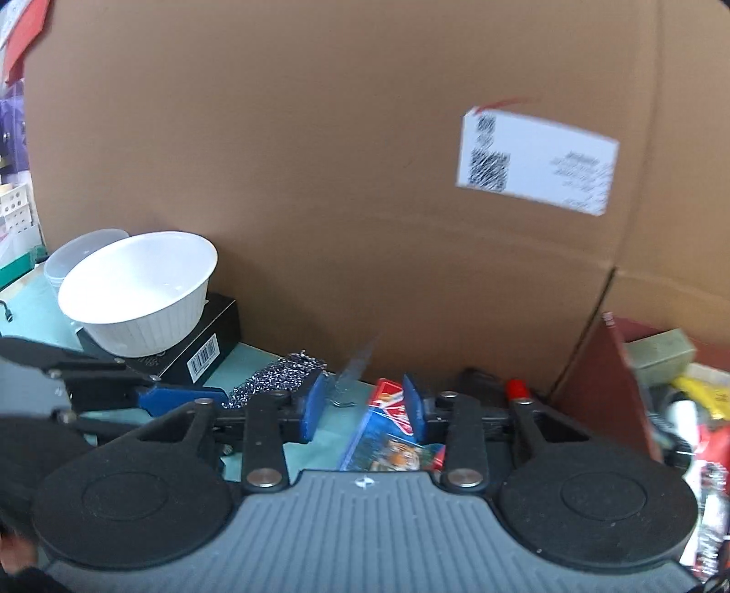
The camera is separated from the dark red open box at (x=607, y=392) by 148mm.
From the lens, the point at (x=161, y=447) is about 59mm away.
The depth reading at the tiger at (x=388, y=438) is 182mm.
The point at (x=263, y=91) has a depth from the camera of 147mm.
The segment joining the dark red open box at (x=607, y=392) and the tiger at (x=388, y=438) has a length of 127mm.
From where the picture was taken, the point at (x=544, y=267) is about 151mm away.
